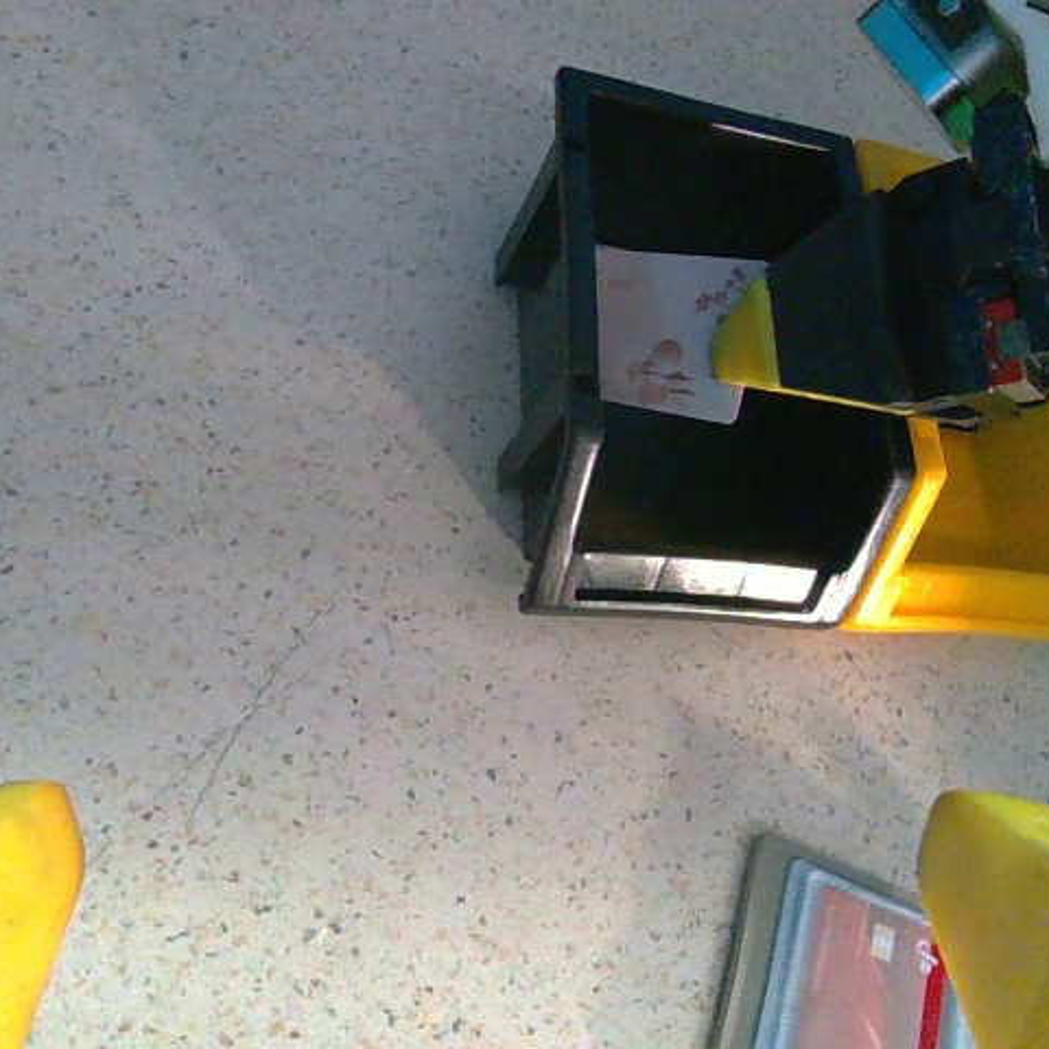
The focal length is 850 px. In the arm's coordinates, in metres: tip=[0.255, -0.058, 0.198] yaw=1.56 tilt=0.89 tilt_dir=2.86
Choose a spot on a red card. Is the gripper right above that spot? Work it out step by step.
Red card: pixel (873, 975)
Spot straight below the gripper: (310, 845)
Gap right in the image ≈ 0.189 m
Gap up in the image ≈ -0.040 m
Image right, in the arm's axes = (cos(yaw), sin(yaw)) = (cos(1.56), sin(1.56)) = (0.011, 1.000)
Image up, in the arm's axes = (-sin(yaw), cos(yaw)) = (-1.000, 0.011)
Move = gap right · image right + gap up · image up = 0.189 · (0.011, 1.000) + (-0.040) · (-1.000, 0.011) = (0.042, 0.189) m
Target = tip + move = (0.255, -0.058) + (0.042, 0.189) = (0.297, 0.131) m
Distance to move = √(0.042² + 0.189²) = 0.194 m
Lined up (within 0.02 m)? 0.194 ≥ 0.02, so no
